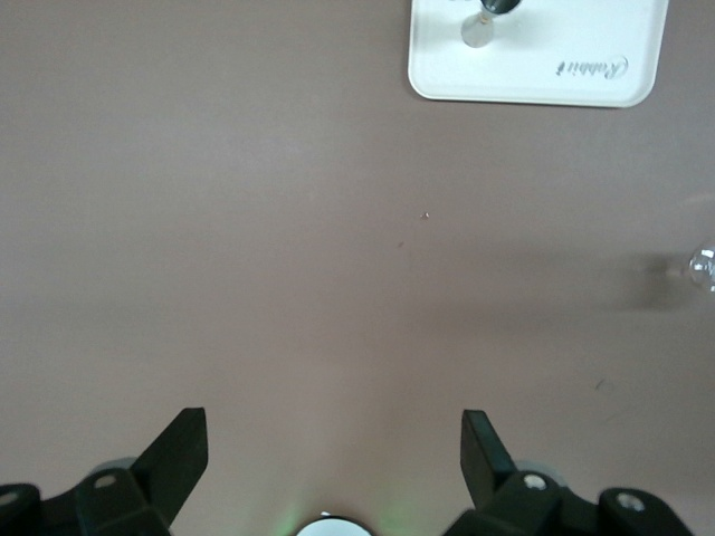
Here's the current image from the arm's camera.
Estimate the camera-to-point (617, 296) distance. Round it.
60 centimetres
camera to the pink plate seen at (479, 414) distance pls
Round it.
I can't see the pink plate here.
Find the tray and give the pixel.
(581, 78)
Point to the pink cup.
The camera can't see the pink cup from here.
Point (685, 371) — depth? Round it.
62 centimetres
